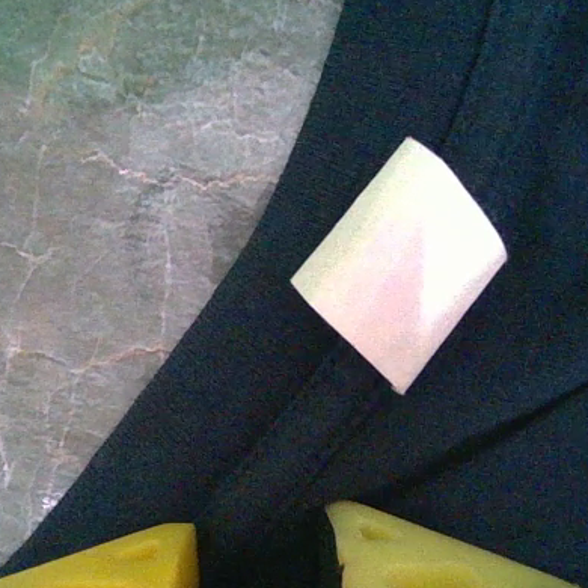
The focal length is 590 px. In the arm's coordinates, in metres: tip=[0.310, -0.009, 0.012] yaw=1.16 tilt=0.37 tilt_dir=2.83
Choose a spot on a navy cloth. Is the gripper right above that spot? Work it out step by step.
Navy cloth: at (561, 437)
Where the gripper would land: (254, 534)
Gap right in the image ~ 0.046 m
Gap up in the image ~ 0.017 m
Image right, in the arm's axes = (cos(yaw), sin(yaw)) = (cos(1.16), sin(1.16)) = (0.399, 0.917)
Image up, in the arm's axes = (-sin(yaw), cos(yaw)) = (-0.917, 0.399)
Move = gap right * image right + gap up * image up = 0.046 * (0.399, 0.917) + 0.017 * (-0.917, 0.399) = (0.003, 0.049) m
Goal = tip + move = (0.310, -0.009) + (0.003, 0.049) = (0.313, 0.040) m
Distance to move = sqrt(0.003**2 + 0.049**2) = 0.049 m
Lined up (within 0.02 m)? 0.049 >= 0.02, so no
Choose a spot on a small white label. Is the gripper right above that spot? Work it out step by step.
Small white label: at (400, 269)
Where the gripper would land: (254, 534)
Gap right in the image ~ 0.021 m
Gap up in the image ~ 0.042 m
Image right, in the arm's axes = (cos(yaw), sin(yaw)) = (cos(1.16), sin(1.16)) = (0.399, 0.917)
Image up, in the arm's axes = (-sin(yaw), cos(yaw)) = (-0.917, 0.399)
Move = gap right * image right + gap up * image up = 0.021 * (0.399, 0.917) + 0.042 * (-0.917, 0.399) = (-0.030, 0.036) m
Goal = tip + move = (0.310, -0.009) + (-0.030, 0.036) = (0.280, 0.027) m
Distance to move = sqrt((-0.030)**2 + 0.036**2) = 0.047 m
Lined up (within 0.02 m)? 0.047 >= 0.02, so no
